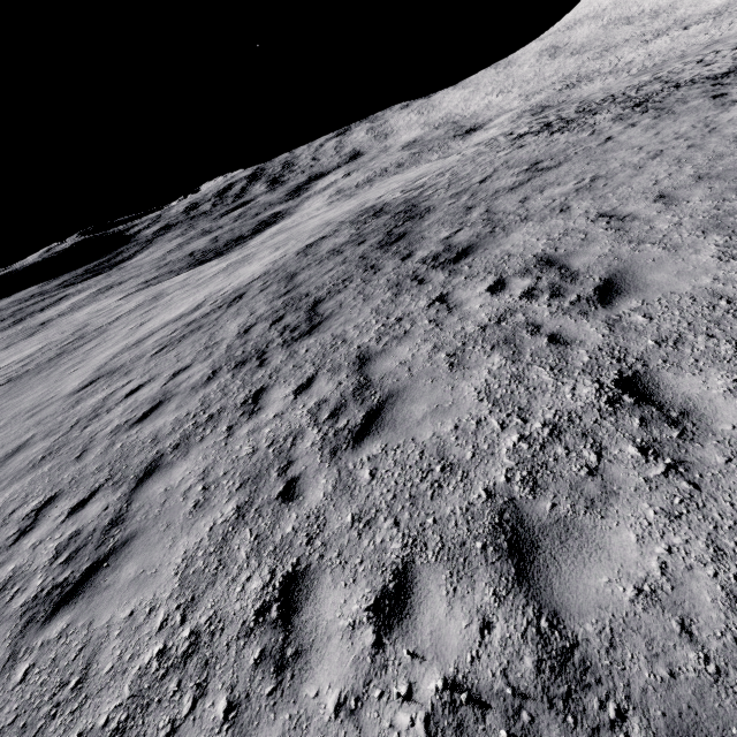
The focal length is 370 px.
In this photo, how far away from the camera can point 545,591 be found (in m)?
2.77

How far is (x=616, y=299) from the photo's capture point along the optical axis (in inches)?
212

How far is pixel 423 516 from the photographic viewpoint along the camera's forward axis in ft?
11.9

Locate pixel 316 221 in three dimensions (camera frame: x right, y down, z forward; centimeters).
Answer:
(-381, -1066, 2677)

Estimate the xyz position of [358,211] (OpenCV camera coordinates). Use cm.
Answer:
(-59, -950, 2228)

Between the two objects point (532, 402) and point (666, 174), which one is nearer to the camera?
point (532, 402)

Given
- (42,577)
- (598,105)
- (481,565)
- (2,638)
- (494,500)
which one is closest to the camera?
(481,565)

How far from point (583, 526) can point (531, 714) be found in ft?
4.48

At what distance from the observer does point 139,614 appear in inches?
154

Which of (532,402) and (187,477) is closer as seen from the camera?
(532,402)

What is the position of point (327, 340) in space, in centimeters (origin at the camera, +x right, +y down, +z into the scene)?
(-88, -61, 790)

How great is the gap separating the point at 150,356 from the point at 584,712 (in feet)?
42.2

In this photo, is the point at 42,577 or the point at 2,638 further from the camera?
the point at 42,577

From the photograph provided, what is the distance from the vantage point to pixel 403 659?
274 cm

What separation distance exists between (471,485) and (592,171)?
1175 centimetres

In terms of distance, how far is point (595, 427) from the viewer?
12.3 ft

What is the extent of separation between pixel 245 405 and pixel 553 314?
5.46 m

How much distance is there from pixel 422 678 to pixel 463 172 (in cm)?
2208

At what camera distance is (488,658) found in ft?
8.41

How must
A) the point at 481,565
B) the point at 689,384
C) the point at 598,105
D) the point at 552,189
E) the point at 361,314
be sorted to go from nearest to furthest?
the point at 481,565 < the point at 689,384 < the point at 361,314 < the point at 552,189 < the point at 598,105

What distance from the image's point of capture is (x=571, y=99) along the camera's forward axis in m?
69.8

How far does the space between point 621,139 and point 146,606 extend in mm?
18033

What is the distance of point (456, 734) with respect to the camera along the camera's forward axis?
2316mm
